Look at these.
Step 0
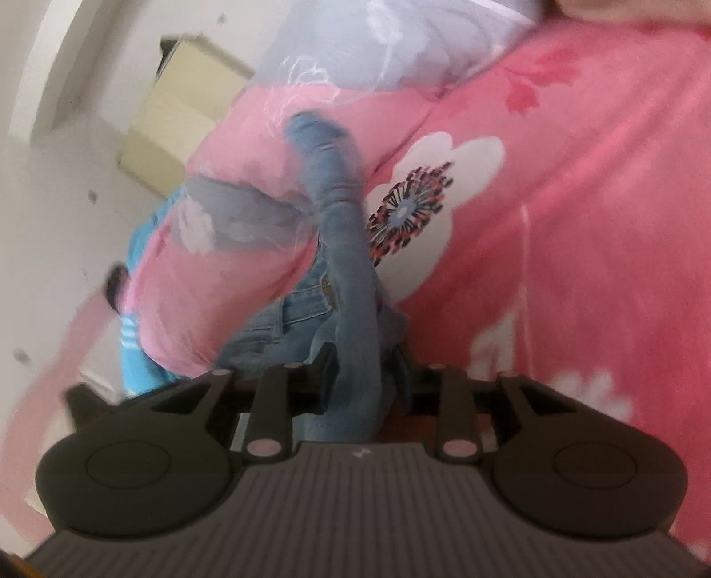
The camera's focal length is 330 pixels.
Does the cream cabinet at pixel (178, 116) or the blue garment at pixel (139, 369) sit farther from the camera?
The cream cabinet
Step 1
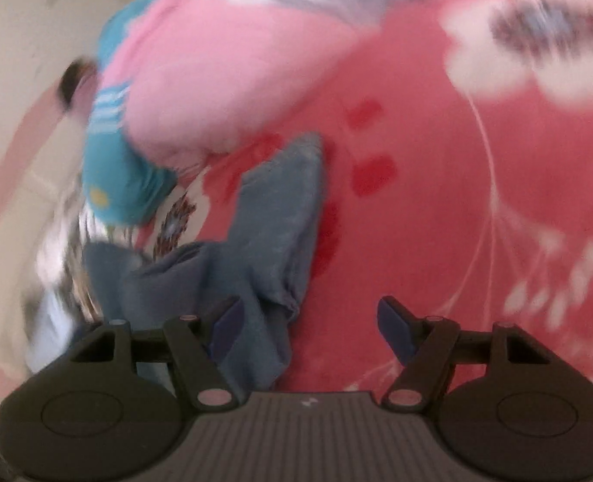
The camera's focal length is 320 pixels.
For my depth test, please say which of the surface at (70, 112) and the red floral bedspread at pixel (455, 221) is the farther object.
The surface at (70, 112)
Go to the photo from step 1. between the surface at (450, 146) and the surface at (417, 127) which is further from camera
The surface at (417, 127)
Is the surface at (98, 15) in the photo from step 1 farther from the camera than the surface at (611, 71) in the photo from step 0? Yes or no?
Yes
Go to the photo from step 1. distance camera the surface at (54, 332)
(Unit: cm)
About 59.3 centimetres
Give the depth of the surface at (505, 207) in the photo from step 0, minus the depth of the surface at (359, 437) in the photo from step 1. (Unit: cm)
15.0 centimetres
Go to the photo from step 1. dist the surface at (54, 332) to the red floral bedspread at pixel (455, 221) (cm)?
About 82.6 centimetres
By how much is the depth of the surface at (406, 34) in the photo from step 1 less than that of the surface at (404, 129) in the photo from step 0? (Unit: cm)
8.0 centimetres
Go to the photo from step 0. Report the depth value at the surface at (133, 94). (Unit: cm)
About 194.4 centimetres
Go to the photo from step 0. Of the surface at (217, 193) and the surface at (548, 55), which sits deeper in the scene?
The surface at (217, 193)
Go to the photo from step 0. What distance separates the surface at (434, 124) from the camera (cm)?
About 38.9 centimetres
